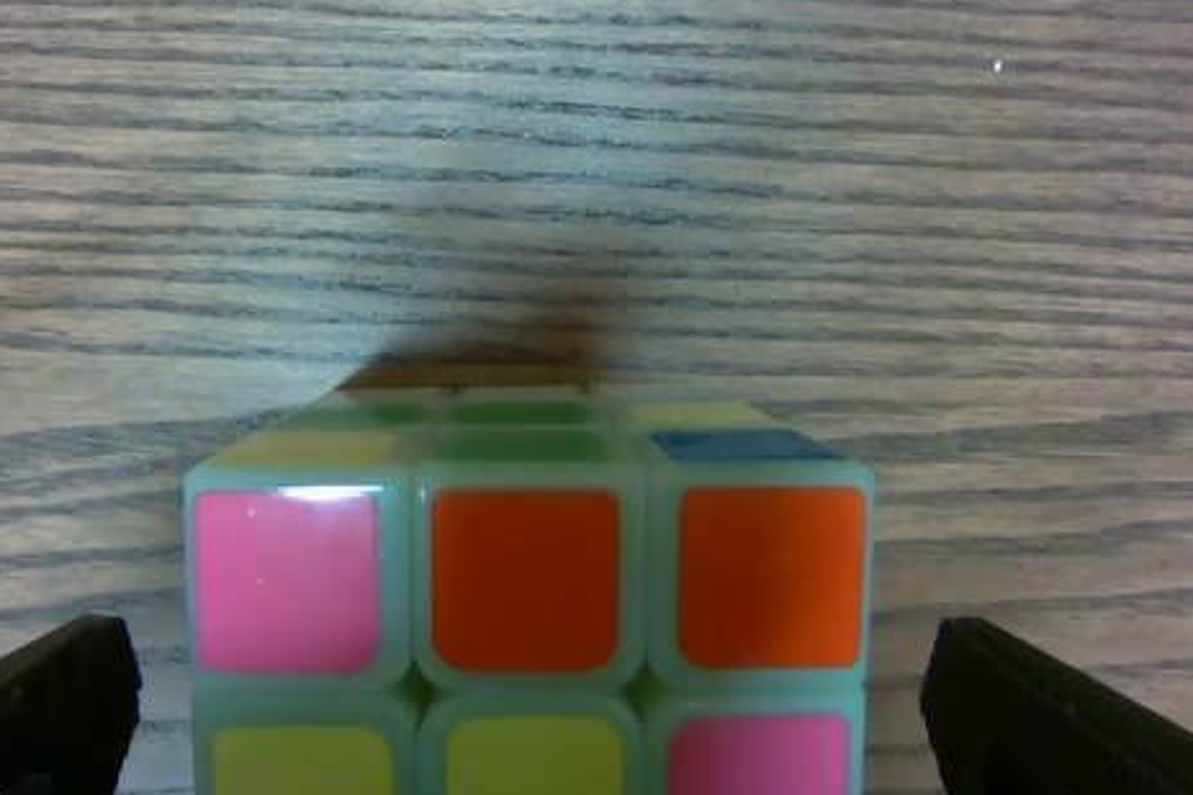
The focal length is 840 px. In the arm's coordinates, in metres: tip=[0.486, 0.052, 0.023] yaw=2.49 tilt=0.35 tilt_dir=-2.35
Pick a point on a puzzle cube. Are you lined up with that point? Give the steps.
Puzzle cube: pixel (530, 575)
Where the gripper would land: (515, 666)
Gap right in the image ≈ 0.000 m
Gap up in the image ≈ 0.020 m
Image right, in the arm's axes = (cos(yaw), sin(yaw)) = (cos(2.49), sin(2.49)) = (-0.795, 0.606)
Image up, in the arm's axes = (-sin(yaw), cos(yaw)) = (-0.606, -0.795)
Move = gap right * image right + gap up * image up = 0.000 * (-0.795, 0.606) + 0.020 * (-0.606, -0.795) = (-0.012, -0.016) m
New position = tip + move = (0.486, 0.052) + (-0.012, -0.016) = (0.474, 0.036) m
Distance to move = sqrt((-0.012)^2 + (-0.016)^2) = 0.02000 m
Lined up (within 0.02 m)? 0.02000 >= 0.02, so no
